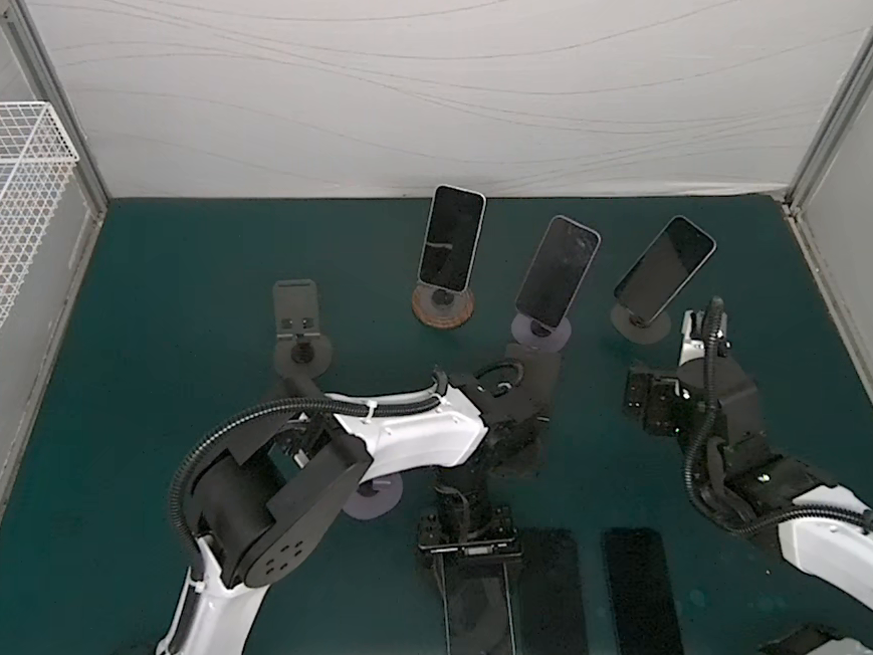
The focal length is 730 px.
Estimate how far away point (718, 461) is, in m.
0.66
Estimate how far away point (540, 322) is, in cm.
101.7
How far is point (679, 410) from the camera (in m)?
0.69
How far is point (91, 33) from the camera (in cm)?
103.1
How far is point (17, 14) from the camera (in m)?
0.98
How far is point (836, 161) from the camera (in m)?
1.20
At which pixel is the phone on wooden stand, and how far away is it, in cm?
(461, 209), 100.8 cm
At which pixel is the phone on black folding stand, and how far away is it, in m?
(646, 619), 0.816 m
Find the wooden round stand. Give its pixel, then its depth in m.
(440, 310), 1.101 m
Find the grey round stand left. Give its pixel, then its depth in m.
(301, 354), 1.058 m
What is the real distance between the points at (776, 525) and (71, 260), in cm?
107.1
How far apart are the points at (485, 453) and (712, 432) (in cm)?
20.5
